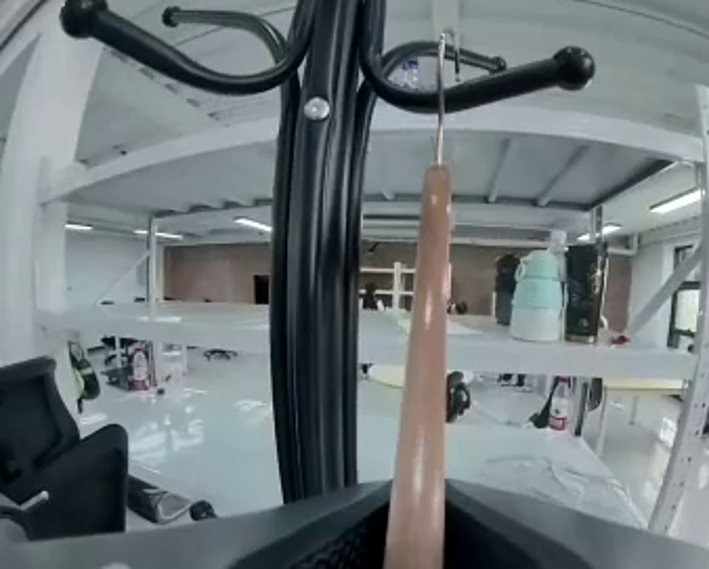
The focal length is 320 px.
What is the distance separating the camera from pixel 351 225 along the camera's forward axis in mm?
169

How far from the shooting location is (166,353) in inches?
53.88

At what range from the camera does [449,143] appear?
647 mm

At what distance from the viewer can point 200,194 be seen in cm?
114.3

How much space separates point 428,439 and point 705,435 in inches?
176.18

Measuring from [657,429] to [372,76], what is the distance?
4.33 metres

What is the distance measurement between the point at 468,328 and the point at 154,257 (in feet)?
4.97

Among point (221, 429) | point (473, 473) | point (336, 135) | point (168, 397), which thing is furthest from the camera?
point (168, 397)

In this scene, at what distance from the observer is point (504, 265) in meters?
0.75

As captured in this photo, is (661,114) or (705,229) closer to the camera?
(705,229)

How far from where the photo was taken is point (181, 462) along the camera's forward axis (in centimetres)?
82.1

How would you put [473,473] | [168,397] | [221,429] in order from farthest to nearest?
[168,397]
[221,429]
[473,473]

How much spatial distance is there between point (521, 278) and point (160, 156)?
857mm

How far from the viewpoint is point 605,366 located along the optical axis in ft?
1.35

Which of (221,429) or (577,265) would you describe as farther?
(221,429)

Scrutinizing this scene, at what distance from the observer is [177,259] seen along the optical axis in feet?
19.23

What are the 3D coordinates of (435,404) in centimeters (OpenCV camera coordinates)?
(2.4, 3.7, 9.1)

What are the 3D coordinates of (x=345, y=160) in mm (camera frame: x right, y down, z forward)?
(-6, -63, 163)

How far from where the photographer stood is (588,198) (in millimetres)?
826

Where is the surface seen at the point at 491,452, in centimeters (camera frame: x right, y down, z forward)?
(41.2, 52.2, 83.1)

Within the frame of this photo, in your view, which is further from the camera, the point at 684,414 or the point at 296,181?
the point at 684,414

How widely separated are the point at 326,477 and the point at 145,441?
3.604ft

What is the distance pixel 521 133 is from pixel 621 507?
0.86 meters
